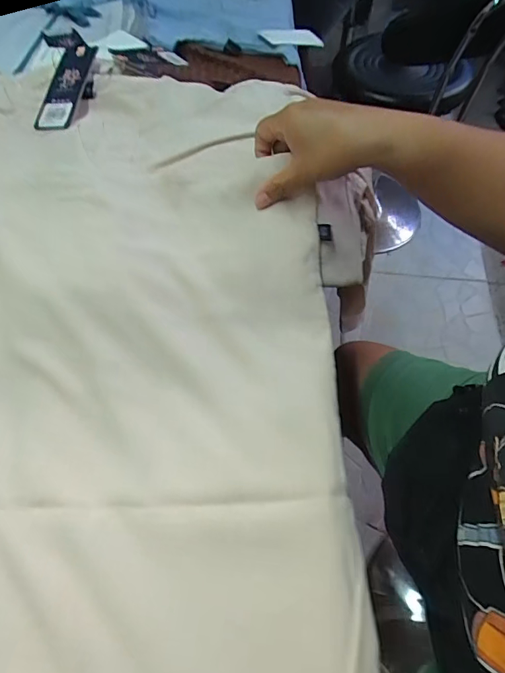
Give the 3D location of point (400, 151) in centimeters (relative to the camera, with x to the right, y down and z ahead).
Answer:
(11.0, -13.8, 30.6)

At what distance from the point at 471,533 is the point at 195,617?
19.1 centimetres

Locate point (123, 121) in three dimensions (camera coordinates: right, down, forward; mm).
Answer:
(-142, -236, 452)

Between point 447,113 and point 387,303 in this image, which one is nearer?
point 447,113

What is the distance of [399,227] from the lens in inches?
54.65

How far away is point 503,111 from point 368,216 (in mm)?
1679

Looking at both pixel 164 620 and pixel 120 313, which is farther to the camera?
pixel 120 313

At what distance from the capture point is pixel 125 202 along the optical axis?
38.4 cm

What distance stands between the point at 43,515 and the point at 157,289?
0.628ft

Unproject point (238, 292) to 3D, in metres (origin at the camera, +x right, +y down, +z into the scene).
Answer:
(-0.012, -0.039, 0.364)

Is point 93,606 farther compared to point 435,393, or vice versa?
point 435,393

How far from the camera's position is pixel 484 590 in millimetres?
257

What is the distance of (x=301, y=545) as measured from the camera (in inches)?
11.21

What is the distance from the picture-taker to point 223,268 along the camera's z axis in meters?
0.37

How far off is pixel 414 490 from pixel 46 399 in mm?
312

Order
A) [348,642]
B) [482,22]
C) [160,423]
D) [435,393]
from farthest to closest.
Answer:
1. [482,22]
2. [435,393]
3. [160,423]
4. [348,642]

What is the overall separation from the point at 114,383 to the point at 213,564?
15.5 centimetres

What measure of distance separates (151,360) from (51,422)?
9.1 centimetres

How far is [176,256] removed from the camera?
37.2 centimetres

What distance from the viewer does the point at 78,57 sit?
1.562 ft

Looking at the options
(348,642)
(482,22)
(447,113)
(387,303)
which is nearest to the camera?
(348,642)

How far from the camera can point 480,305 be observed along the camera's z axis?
4.009ft

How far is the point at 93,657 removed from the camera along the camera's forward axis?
25.2 centimetres
